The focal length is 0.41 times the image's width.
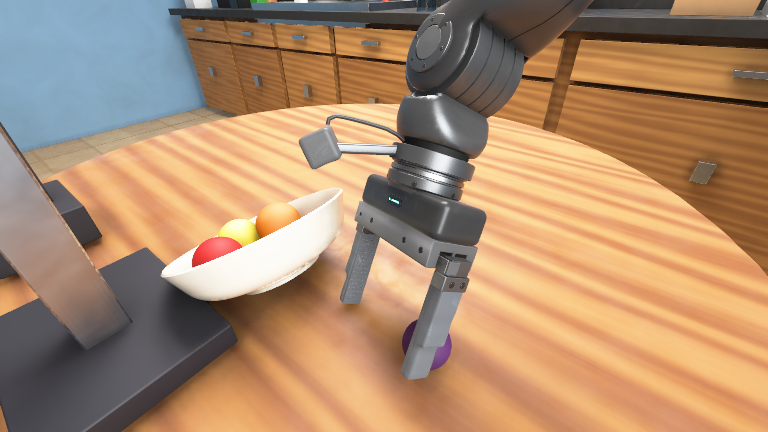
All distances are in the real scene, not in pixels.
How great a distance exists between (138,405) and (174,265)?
0.428ft

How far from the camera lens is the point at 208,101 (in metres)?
3.43

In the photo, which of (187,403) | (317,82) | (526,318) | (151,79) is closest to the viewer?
(187,403)

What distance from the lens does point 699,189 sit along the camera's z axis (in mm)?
1291

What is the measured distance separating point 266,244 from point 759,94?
1598 millimetres

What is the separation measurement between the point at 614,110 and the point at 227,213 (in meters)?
1.50

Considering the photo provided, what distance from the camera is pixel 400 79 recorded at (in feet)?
6.22

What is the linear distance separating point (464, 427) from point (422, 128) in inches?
8.73

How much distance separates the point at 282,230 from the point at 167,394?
0.518ft

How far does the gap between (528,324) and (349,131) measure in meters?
0.58

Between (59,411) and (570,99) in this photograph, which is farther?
(570,99)

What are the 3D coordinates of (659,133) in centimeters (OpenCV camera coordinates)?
(106.6, -31.9, 128.9)

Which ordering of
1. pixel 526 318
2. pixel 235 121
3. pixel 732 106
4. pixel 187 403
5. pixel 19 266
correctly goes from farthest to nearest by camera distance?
pixel 732 106 → pixel 235 121 → pixel 526 318 → pixel 187 403 → pixel 19 266

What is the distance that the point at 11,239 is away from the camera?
0.22 meters

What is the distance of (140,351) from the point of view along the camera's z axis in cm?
27.1

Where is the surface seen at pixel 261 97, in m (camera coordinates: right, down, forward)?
(-1.037, -1.003, 2.820)

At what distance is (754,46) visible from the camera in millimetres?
1066

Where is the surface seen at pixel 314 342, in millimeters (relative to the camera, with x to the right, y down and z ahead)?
(-64, 117, 309)

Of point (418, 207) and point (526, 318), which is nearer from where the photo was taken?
point (418, 207)

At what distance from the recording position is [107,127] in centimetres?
307.2

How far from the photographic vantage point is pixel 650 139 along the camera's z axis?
131.5 centimetres

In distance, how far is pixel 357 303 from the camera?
1.122 ft
